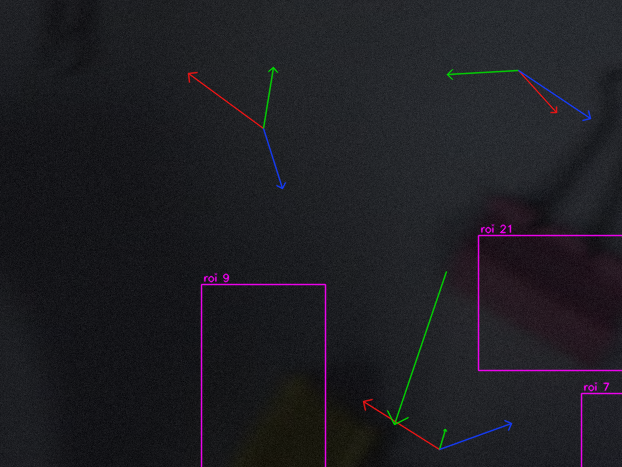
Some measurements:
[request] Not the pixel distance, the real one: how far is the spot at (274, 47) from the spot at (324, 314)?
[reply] The Euclidean distance from the spot at (274, 47) to the spot at (324, 314) measures 4.8cm.
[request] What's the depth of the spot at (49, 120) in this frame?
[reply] The spot at (49, 120) appears at a camera distance of 17.9cm.
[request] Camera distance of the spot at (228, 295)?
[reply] As far as I can tell, the spot at (228, 295) is 16.7cm from the camera.
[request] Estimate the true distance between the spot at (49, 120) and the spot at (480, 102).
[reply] The direct distance between the spot at (49, 120) and the spot at (480, 102) works out to 7.4cm.
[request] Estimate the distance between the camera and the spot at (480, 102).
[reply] As far as I can tell, the spot at (480, 102) is 17.5cm from the camera.
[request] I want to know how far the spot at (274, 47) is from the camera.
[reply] From the viewpoint of this photo, the spot at (274, 47) is 18.1cm away.
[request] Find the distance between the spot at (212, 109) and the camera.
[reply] Seen from the camera, the spot at (212, 109) lies at a depth of 17.8cm.
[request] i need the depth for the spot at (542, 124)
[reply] Looking through the camera, the spot at (542, 124) is about 17.3cm away.
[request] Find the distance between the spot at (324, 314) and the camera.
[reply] The spot at (324, 314) is at a depth of 16.5cm.
